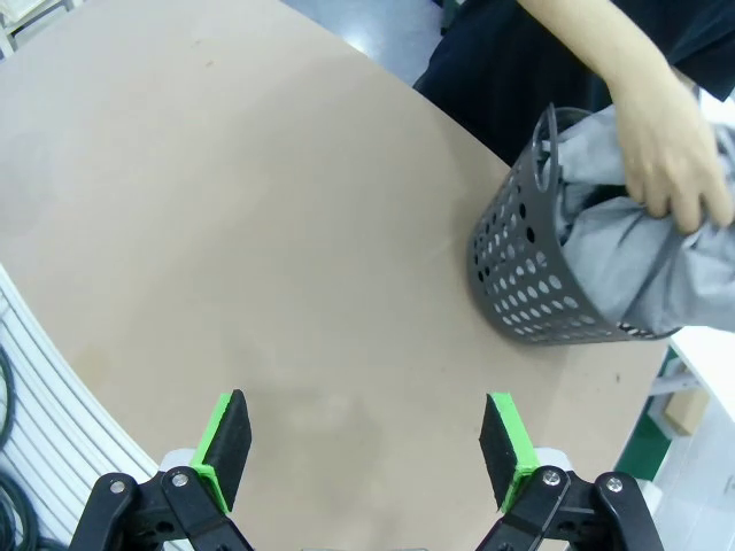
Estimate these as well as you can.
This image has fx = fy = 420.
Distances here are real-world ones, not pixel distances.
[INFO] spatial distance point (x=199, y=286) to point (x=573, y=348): 0.48 meters
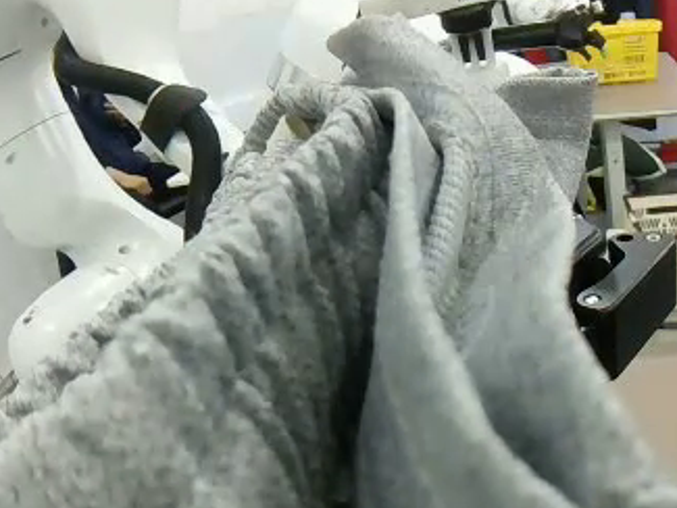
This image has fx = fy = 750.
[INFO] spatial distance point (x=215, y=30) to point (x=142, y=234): 2.26 meters
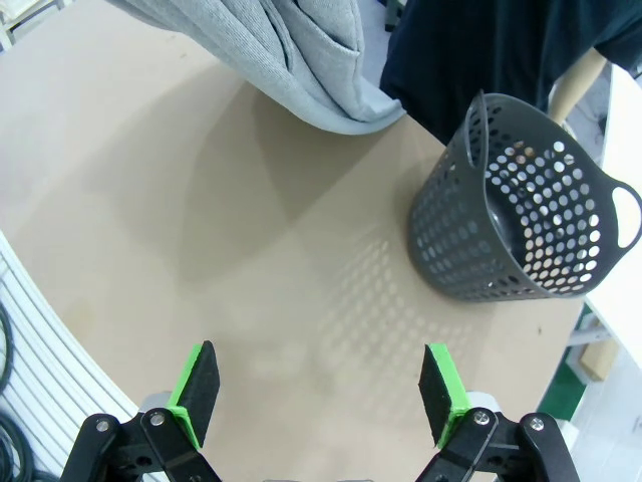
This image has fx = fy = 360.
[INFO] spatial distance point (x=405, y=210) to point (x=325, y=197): 0.12 meters
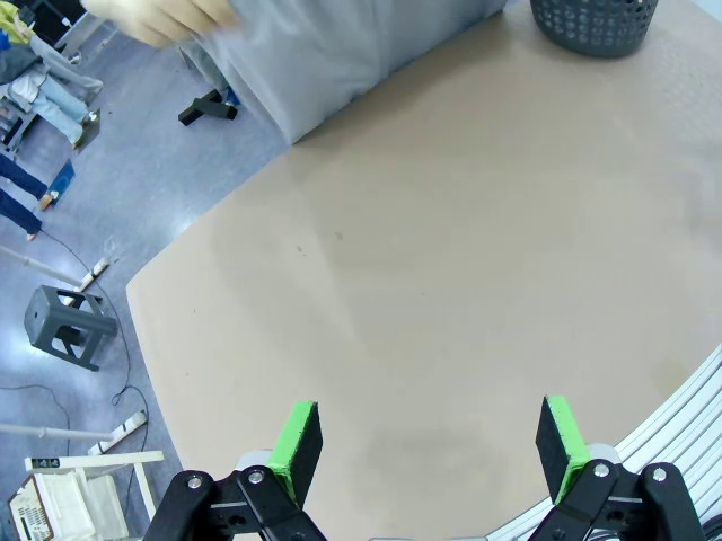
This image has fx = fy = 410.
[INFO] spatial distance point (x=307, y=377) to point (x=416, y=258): 0.20 meters
